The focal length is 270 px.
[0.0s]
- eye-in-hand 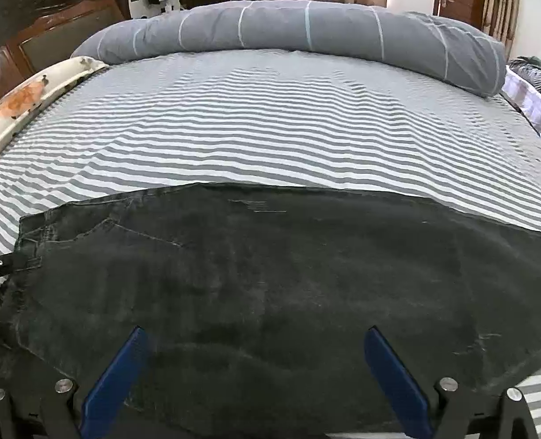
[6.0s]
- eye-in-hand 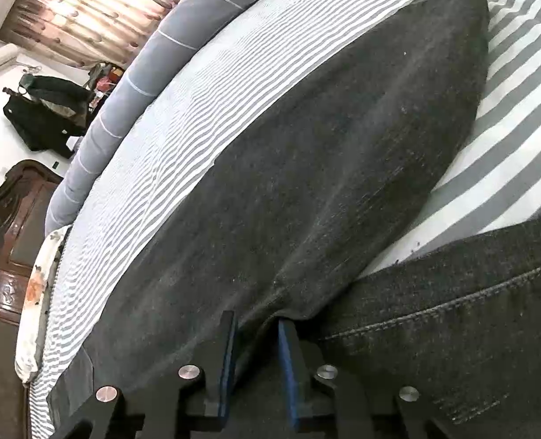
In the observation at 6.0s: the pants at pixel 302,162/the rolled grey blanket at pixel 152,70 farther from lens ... the rolled grey blanket
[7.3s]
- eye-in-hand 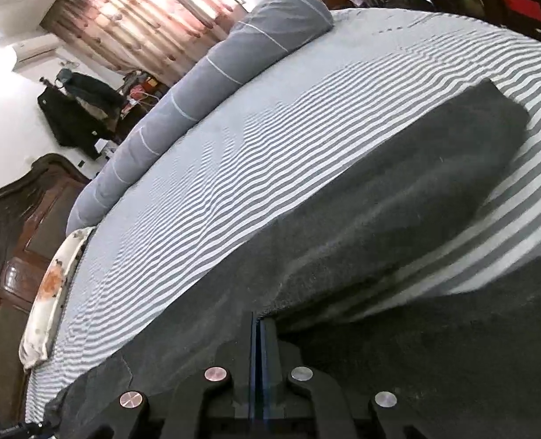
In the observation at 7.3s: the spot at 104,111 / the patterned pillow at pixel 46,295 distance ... 1.799 m
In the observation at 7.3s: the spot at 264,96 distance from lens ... 0.626 m
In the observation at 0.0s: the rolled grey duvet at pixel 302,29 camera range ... 0.614 m
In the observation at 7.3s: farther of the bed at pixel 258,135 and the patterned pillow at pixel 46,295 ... the patterned pillow
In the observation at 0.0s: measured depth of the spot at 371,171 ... 0.298 m
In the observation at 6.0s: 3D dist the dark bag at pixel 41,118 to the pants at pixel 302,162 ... 2.476 m
